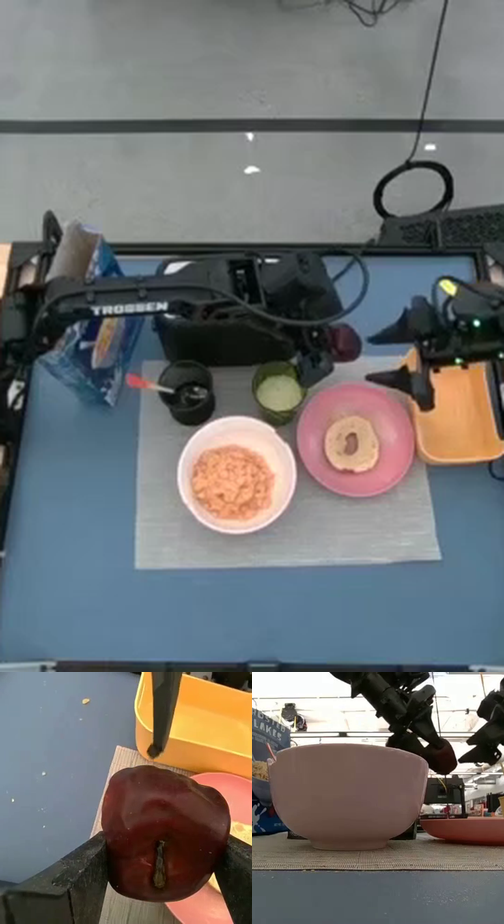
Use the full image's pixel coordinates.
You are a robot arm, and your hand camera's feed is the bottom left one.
- In the real world, how wide is the dark red apple @ column 163, row 836?
A) 51 mm
B) 99 mm
C) 26 mm
- A)
- Please tell me the depth of the dark red apple @ column 163, row 836 as seen from the camera.
A) 87 mm
B) 181 mm
C) 376 mm
- A)
